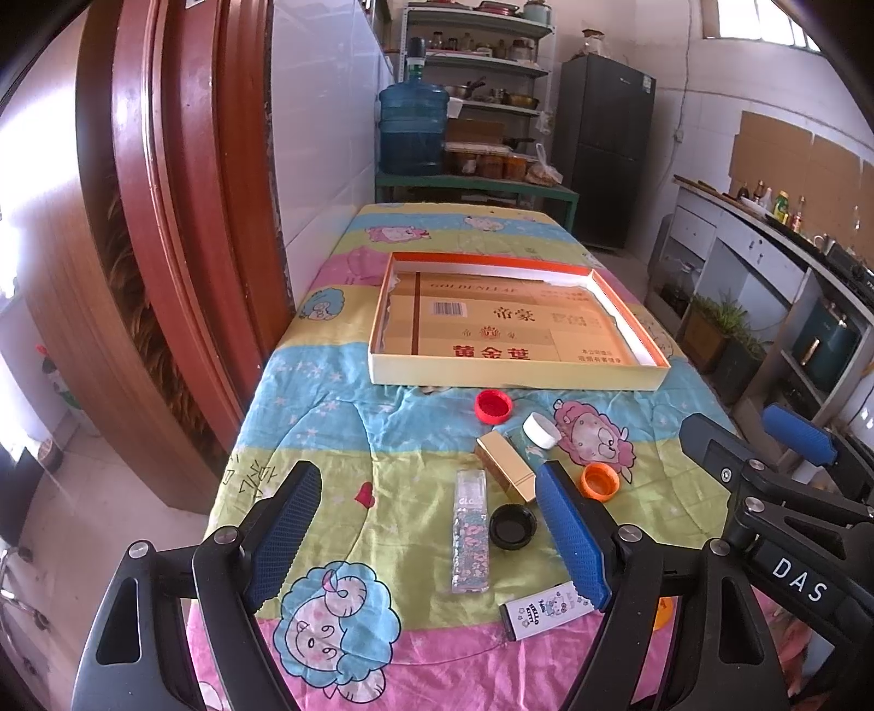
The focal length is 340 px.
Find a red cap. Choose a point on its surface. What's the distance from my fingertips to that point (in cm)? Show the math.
Where the fingertips would meet: pixel (429, 463), depth ≈ 13.1 cm
Red cap: pixel (492, 406), depth ≈ 28.3 cm
Forward = object depth − fingertip depth = 28.3 − 13.1 = 15.2 cm
Right of the fingertips ≈ 5.3 cm
Down from the fingertips ≈ -0.8 cm
Distance = √(forward² + right² + down²) = √(15.2² + 5.3² + (-0.8)²) = 16.1 cm
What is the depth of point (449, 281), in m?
0.44
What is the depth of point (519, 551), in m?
0.19
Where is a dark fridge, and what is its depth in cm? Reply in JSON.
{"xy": [617, 151], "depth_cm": 168.3}
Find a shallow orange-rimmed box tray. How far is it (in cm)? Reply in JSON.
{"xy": [456, 319], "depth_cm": 36.3}
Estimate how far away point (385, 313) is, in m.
0.37
